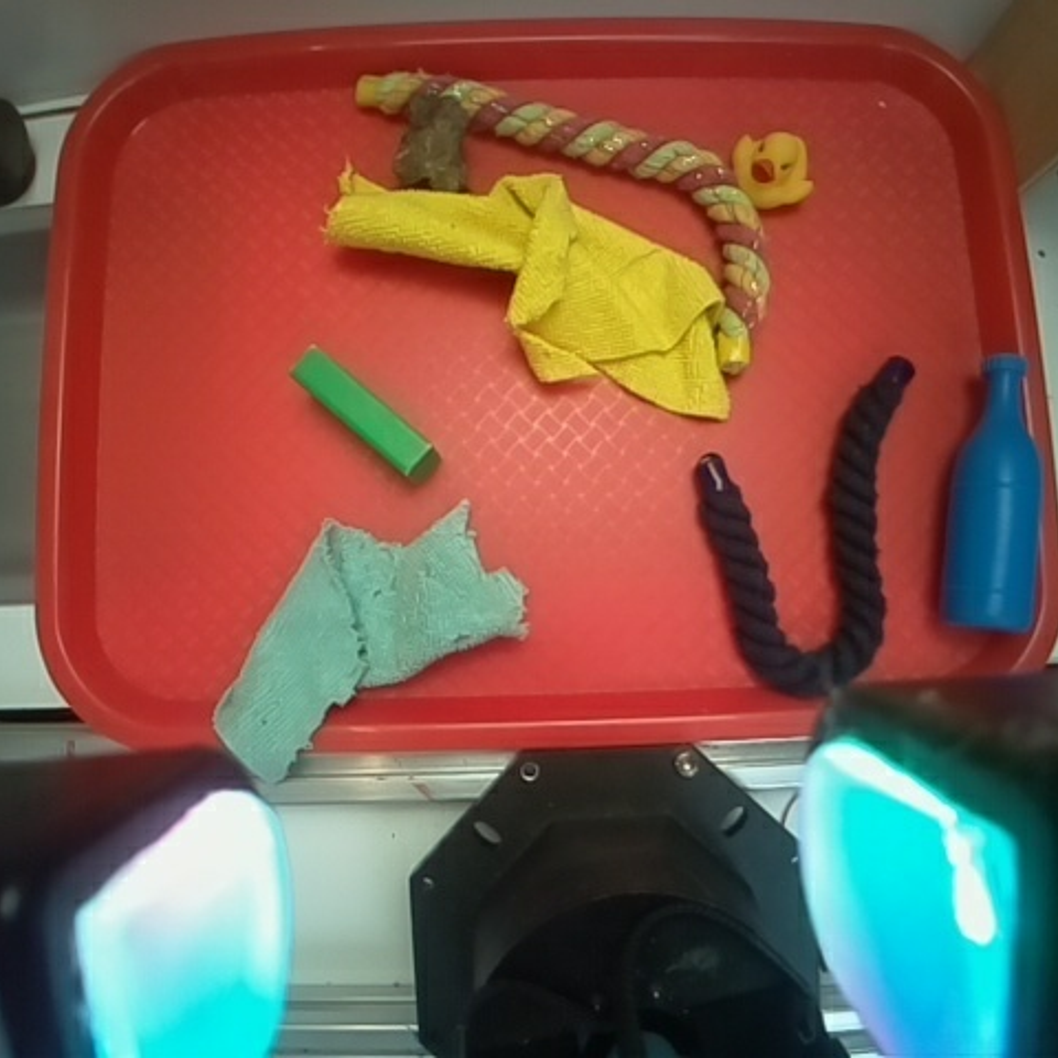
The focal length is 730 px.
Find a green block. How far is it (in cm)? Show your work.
Pixel: (364, 415)
Endpoints: (302, 360), (431, 473)
Span in the image = √((431 − 302)² + (473 − 360)²) = 171 px
Actual span ≈ 6.7 cm
Distance from the camera = focal length × actual span / span in the image = 730 × 6.7 / 171 = 28.6 cm
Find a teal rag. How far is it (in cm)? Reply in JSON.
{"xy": [378, 629], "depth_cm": 27.8}
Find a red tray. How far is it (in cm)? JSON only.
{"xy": [124, 265], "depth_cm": 29.7}
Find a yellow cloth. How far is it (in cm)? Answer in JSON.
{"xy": [563, 274], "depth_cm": 26.8}
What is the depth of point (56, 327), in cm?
28.3
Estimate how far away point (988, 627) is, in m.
0.278
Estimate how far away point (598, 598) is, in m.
0.293
